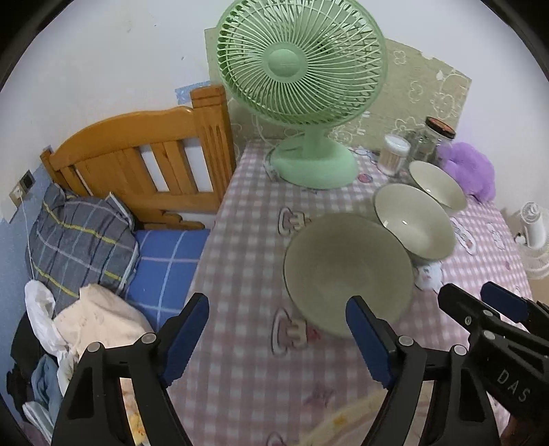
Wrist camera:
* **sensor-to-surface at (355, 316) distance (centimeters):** 9.4
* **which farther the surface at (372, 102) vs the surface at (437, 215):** surface at (437, 215)
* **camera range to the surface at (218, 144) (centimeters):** 43.5
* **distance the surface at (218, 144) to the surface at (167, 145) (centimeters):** 15.1
